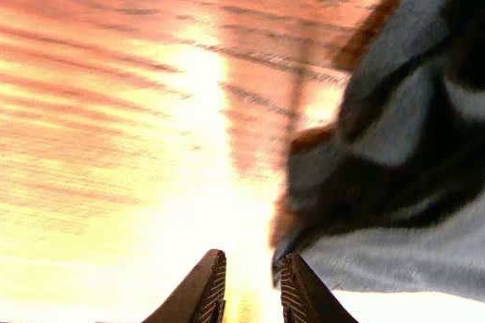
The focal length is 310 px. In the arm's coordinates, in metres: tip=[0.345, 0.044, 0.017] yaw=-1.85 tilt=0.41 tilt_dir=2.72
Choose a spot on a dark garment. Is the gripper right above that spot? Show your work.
Dark garment: at (442, 149)
Spot straight below the gripper: (258, 197)
Gap right in the picture ≈ 0.050 m
Gap up in the picture ≈ 0.032 m
Picture right, in the arm's axes = (cos(yaw), sin(yaw)) = (cos(-1.85), sin(-1.85)) = (-0.276, -0.961)
Picture up, in the arm's axes = (-sin(yaw), cos(yaw)) = (0.961, -0.276)
Move = gap right · picture right + gap up · picture up = 0.050 · (-0.276, -0.961) + 0.032 · (0.961, -0.276) = (0.017, -0.057) m
New position = tip + move = (0.345, 0.044) + (0.017, -0.057) = (0.362, -0.013) m
Distance to move = √(0.017² + (-0.057)²) = 0.059 m
Lined up (within 0.02 m)? 0.059 ≥ 0.02, so no
